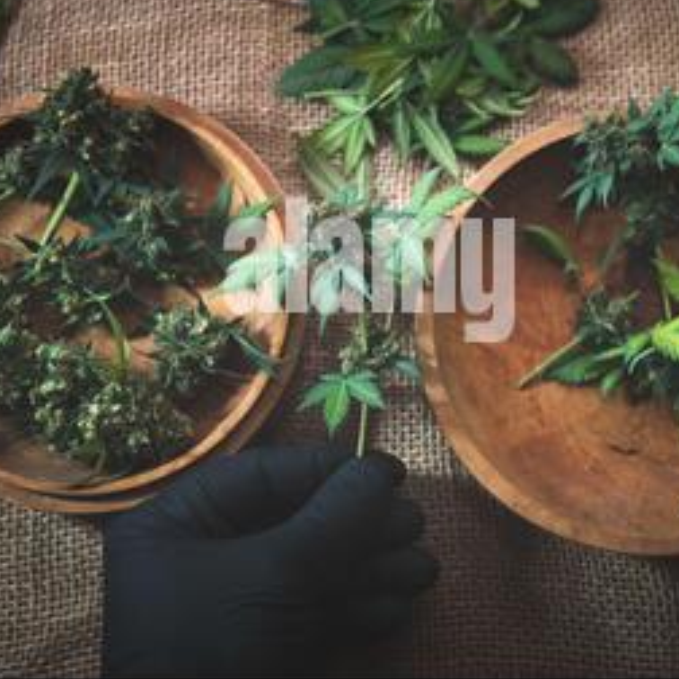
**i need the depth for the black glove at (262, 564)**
89.3 centimetres

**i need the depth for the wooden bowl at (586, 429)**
94.2 centimetres

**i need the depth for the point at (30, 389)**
91.4 centimetres

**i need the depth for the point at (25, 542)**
95.3 centimetres

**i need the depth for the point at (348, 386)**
91.0 centimetres

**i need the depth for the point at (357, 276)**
90.2 centimetres

